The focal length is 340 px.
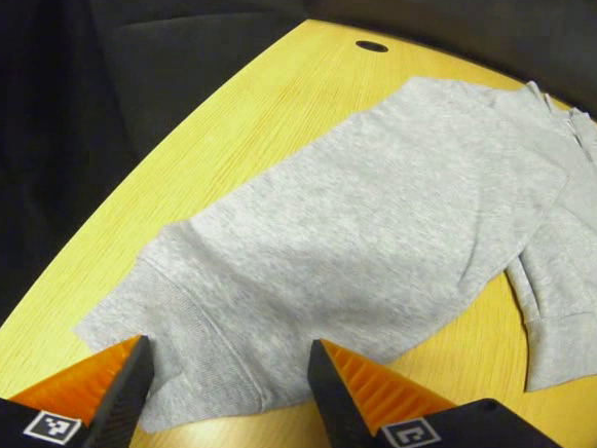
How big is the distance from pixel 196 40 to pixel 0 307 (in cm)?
64.7

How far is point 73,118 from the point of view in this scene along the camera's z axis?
0.434 m

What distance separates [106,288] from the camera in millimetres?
155

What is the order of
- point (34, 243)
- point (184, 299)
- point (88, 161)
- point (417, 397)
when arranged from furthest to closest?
point (88, 161) > point (34, 243) > point (184, 299) > point (417, 397)

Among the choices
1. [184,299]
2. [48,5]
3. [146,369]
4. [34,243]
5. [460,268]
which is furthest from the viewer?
[34,243]

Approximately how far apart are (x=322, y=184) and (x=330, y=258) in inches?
2.54

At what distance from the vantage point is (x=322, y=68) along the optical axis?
1.194ft

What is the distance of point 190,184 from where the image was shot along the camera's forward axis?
8.39 inches

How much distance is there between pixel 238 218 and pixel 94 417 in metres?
0.147

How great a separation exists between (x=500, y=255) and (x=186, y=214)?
0.213 meters

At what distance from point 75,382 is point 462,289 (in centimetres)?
20.2

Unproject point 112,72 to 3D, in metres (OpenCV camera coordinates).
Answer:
(-0.334, -0.326, 0.480)

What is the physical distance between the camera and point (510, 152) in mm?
265

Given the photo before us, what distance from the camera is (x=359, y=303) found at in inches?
6.64

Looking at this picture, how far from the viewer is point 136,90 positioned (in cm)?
53.5

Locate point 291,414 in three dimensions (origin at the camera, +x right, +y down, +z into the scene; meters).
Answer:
(0.001, 0.101, 0.130)

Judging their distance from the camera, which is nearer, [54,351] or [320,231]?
[54,351]

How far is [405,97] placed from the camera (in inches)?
12.73

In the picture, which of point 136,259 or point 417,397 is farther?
point 136,259

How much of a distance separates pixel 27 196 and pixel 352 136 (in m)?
0.482

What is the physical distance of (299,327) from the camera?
0.519 feet

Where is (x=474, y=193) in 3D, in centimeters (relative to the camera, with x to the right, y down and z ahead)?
(14.0, -2.5, 23.3)

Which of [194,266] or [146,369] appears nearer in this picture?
[146,369]
